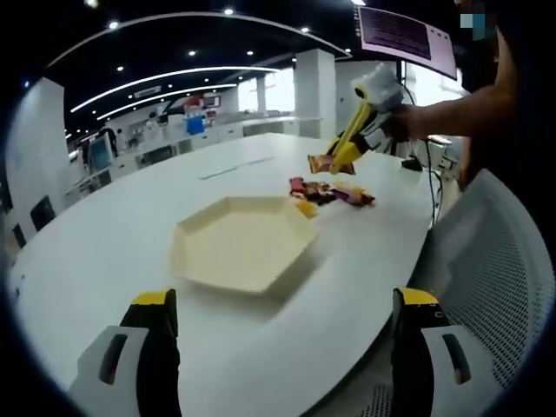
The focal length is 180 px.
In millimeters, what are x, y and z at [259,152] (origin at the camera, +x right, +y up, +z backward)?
(-111, 265, -784)

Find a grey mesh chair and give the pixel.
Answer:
(495, 287)

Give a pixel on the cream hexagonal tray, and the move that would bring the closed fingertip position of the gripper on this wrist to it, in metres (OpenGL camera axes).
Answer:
(243, 243), offset (-0.059, 0.003, -0.146)

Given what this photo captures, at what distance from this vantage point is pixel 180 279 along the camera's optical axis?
8.40 inches

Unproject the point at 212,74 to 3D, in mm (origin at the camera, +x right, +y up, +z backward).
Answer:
(-2422, 4637, -4550)

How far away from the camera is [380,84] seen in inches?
8.17

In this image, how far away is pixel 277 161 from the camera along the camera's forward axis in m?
0.65

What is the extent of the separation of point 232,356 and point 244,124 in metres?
3.09

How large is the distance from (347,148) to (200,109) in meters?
5.78

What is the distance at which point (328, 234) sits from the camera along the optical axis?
290 mm

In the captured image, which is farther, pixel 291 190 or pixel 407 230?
pixel 291 190

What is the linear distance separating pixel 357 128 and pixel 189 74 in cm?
648.6

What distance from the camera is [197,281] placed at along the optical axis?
182 millimetres

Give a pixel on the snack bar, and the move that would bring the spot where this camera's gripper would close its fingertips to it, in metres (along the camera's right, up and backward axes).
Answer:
[320, 163], offset (0.062, 0.131, -0.173)

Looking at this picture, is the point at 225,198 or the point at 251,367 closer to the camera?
the point at 251,367

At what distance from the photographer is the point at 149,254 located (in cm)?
25.2

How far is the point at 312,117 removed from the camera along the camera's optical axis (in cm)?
372.3

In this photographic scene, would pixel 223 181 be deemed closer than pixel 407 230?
No

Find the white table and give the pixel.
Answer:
(104, 252)

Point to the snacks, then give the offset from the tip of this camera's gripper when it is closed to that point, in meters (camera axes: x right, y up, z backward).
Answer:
(330,191), offset (0.106, 0.097, -0.280)

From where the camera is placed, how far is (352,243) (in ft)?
0.87

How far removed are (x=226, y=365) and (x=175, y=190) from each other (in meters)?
0.49
